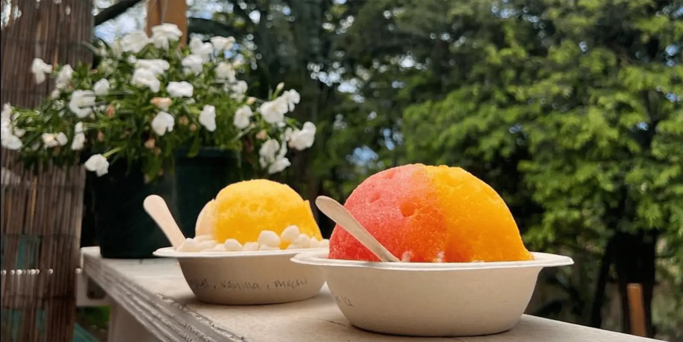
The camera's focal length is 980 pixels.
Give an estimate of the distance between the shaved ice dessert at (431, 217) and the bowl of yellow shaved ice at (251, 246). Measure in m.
0.188
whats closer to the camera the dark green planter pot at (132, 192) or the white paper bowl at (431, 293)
white paper bowl
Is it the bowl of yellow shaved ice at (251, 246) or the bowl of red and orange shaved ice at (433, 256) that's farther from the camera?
bowl of yellow shaved ice
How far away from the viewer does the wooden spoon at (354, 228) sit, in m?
0.545
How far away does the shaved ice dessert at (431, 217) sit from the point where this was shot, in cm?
56.1
